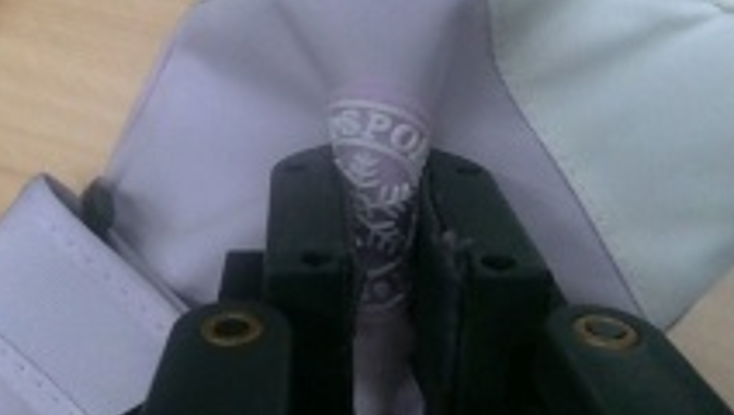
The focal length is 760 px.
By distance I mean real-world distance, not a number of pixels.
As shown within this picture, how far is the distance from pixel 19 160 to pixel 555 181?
0.163m

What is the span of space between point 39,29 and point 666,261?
199mm

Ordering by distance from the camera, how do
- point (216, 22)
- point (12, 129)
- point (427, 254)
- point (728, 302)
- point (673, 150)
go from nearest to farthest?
point (427, 254) → point (216, 22) → point (673, 150) → point (728, 302) → point (12, 129)

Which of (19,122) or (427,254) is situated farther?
(19,122)

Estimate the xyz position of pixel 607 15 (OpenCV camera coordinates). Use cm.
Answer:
(3.9, -3.2, 12.7)

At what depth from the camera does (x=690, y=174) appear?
0.135m

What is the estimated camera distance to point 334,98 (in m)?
0.107

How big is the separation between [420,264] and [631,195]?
55mm

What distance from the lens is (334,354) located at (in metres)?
0.078

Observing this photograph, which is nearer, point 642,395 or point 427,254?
point 642,395

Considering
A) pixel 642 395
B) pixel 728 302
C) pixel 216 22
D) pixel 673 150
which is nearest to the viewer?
pixel 642 395

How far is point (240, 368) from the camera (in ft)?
0.216

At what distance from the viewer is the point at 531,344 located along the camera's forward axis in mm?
80

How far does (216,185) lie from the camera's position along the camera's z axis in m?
0.121

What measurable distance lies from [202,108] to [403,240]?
0.043 meters

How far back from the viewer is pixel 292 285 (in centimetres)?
7.6

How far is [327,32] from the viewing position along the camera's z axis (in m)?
0.104

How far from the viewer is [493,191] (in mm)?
96

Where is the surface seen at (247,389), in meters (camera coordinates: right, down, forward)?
(-0.010, 0.015, 0.063)

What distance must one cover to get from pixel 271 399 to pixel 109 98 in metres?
0.185

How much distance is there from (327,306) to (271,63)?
48mm

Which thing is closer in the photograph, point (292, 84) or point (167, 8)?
point (292, 84)

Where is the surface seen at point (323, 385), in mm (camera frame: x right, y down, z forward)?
(-5, 18, 78)
